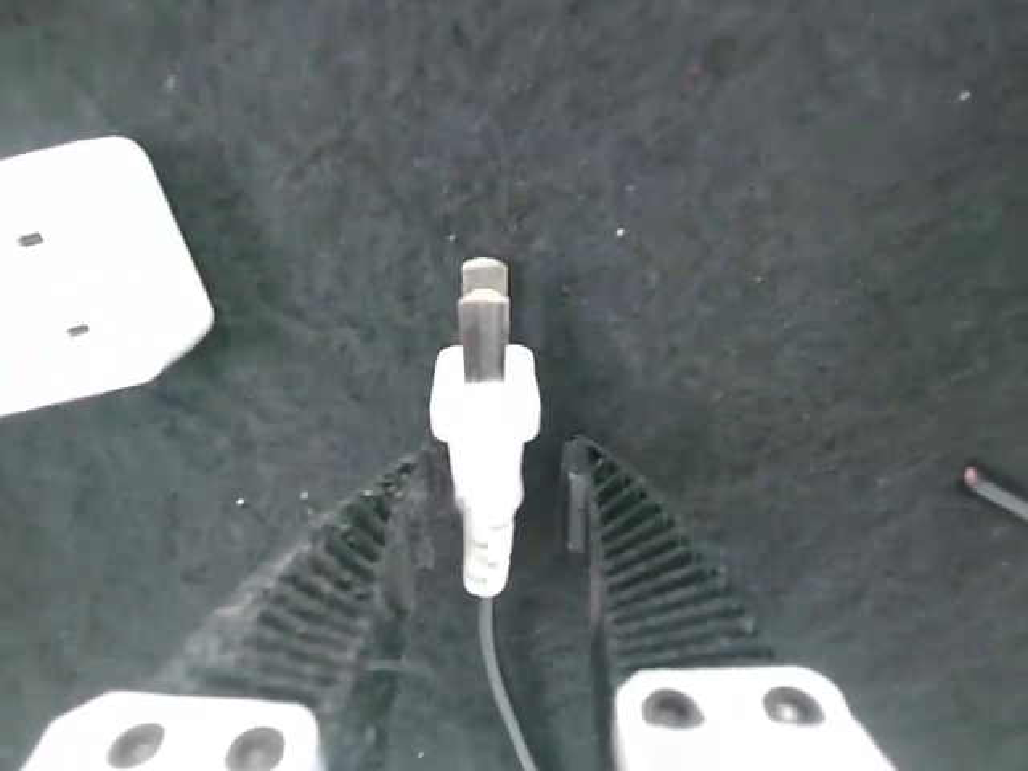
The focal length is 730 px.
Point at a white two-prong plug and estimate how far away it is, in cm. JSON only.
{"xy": [484, 403], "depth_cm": 10.2}
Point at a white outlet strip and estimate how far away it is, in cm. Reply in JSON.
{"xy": [81, 273], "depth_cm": 9.4}
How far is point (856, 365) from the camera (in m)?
0.115
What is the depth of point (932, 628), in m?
0.137
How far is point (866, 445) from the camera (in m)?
0.121
